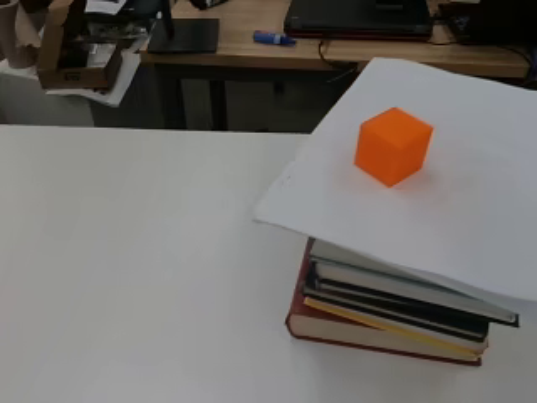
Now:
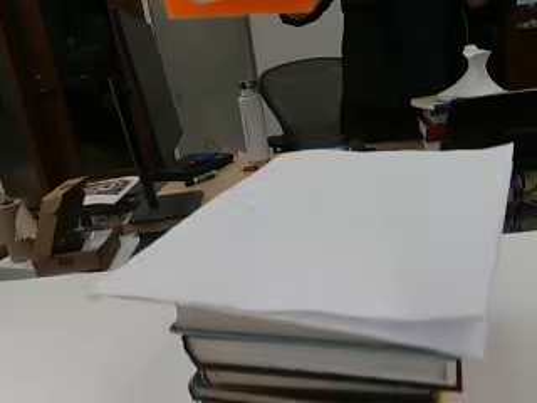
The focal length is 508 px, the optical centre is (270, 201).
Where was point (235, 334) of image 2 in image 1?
[359, 268]
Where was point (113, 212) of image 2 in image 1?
[112, 22]
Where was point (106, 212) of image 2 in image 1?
[105, 21]
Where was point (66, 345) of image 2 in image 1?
[150, 208]
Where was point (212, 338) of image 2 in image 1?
[339, 267]
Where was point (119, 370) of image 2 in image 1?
[206, 239]
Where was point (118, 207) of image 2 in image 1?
[119, 18]
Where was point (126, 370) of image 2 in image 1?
[212, 240]
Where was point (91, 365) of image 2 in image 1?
[179, 231]
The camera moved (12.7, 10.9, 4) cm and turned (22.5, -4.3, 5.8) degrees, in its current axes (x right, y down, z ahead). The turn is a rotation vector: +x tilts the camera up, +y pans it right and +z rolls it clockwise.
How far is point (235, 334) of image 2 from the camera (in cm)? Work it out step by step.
In image 1: (359, 268)
Lens distortion: small
Corrected for the turn = (359, 268) rotated by (-22.5, 4.3, -5.8) degrees = (434, 484)
Parallax in x = 434 - 235 = 199 px
Pixels from centre = 434 - 270 = 164 px
Depth = (focal length * move right - pixels from centre * move ahead) / parallax = (508 * 12.7 - 164 * 4) / 199 = (6451.6 - 656) / 199 = 5795.6 / 199 = 29.1 cm
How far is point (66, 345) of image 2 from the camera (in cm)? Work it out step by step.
In image 1: (150, 208)
Lens distortion: small
Corrected for the turn = (150, 208) rotated by (-22.5, 4.3, -5.8) degrees = (193, 429)
Parallax in x = 193 - 66 = 127 px
Pixels from centre = 193 - 270 = -77 px
Depth = (focal length * move right - pixels from centre * move ahead) / parallax = (508 * 12.7 - (-77) * 4) / 127 = (6451.6 - (-308)) / 127 = 6759.6 / 127 = 53.2 cm
